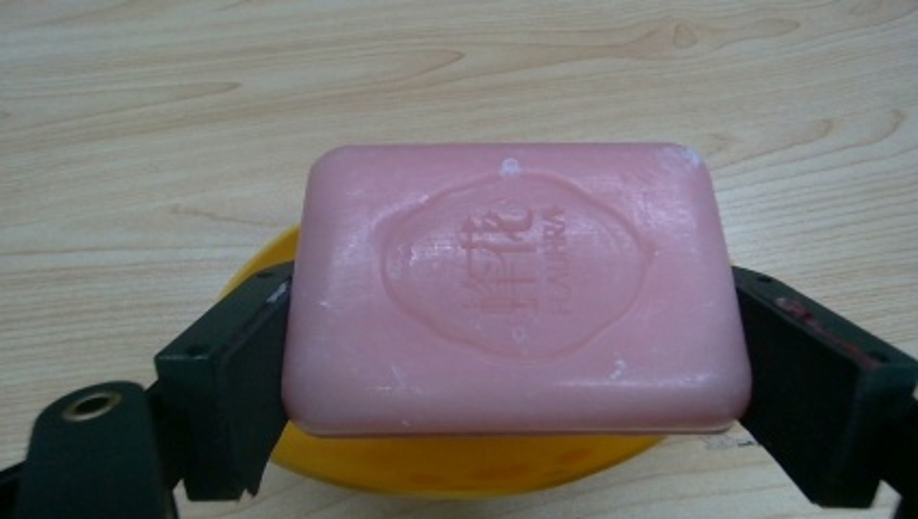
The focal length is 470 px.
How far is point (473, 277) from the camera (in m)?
0.08
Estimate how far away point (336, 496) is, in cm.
14.4
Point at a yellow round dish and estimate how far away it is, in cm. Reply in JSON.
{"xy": [455, 459], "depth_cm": 10.1}
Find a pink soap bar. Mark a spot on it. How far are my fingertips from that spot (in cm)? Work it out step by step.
Where the fingertips would meet: at (499, 291), depth ≈ 11.4 cm
Pink soap bar: at (514, 288), depth ≈ 7.6 cm
Ahead = object depth − fingertip depth = 7.6 − 11.4 = -3.8 cm
Right of the fingertips ≈ -0.1 cm
Down from the fingertips ≈ -0.3 cm
Total distance = √(ahead² + right² + down²) = √((-3.8)² + (-0.1)² + (-0.3)²) = 3.8 cm
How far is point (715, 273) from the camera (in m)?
0.08
